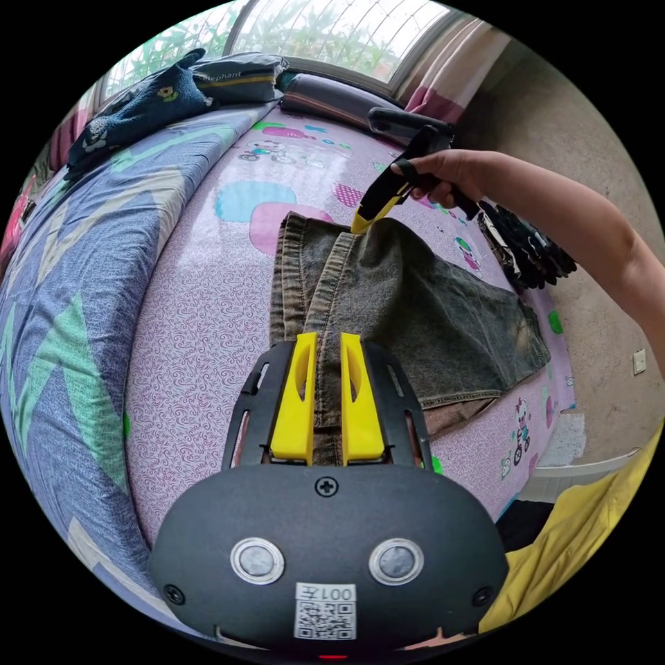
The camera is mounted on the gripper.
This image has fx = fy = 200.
### What's the distance to pixel (258,178) from the camera position?
12.0 in

### What's the distance to pixel (436,427) from the camera position?
9.3 in

### What's the distance to pixel (398,431) from the camera position?
2.7 in

### What's the distance to pixel (359,264) from the camera position?
10.9 in

### What's the distance to pixel (456,284) from the camera position?
14.7 in

### What's the distance to pixel (431,223) from the camera position?
18.6 in

### How far off is pixel (313,170) from whoever took this picture?
14.6 in

